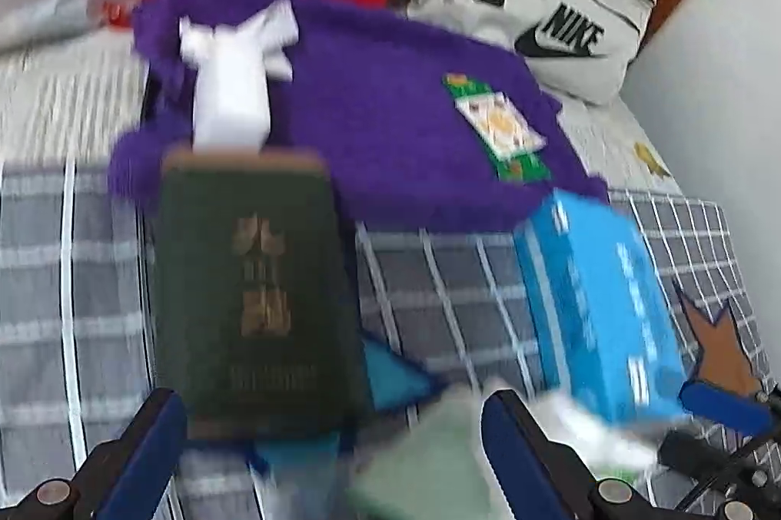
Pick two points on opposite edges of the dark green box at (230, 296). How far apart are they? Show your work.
True span ≈ 8.0 cm
Opposite edges: (152, 301), (355, 289)
Span in pixels = sqrt((355 - 152)^2 + (301 - 289)^2) = 203 px
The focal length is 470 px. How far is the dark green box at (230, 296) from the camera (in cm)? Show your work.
Distance = focal length * true span / span in pixels = 470 * 8.0 / 203 = 18.5 cm
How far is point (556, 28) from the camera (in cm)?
40.4
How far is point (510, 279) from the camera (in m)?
0.304
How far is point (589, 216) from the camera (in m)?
0.274
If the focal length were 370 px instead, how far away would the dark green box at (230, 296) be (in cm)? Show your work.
Distance = focal length * true span / span in pixels = 370 * 8.0 / 203 = 14.6 cm
